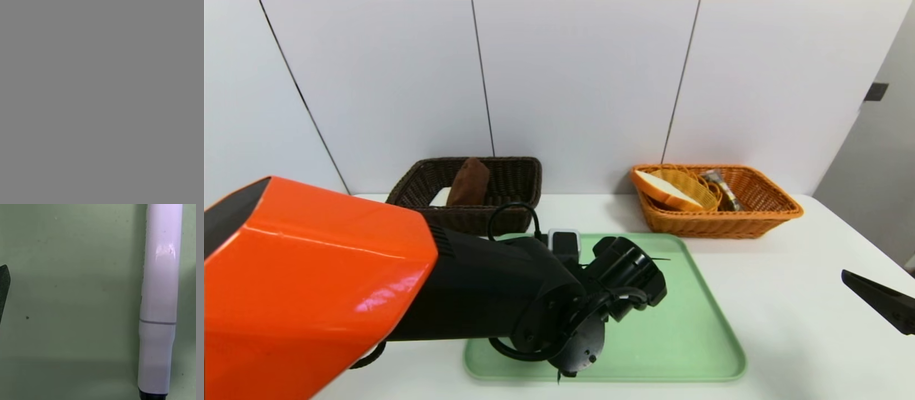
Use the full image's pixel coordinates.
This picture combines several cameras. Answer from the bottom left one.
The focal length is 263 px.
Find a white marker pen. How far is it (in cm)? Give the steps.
Pixel: (162, 268)
Endpoints: (144, 267), (179, 269)
Size in pixels = √((179 − 144)² + (269 − 267)²) = 35 px
Actual size ≈ 1.6 cm
Distance from the camera = focal length × actual size ÷ size in pixels = 263 × 1.6 ÷ 35 = 12.0 cm
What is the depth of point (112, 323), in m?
0.134
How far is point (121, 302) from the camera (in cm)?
13.4
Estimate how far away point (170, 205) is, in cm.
11.9
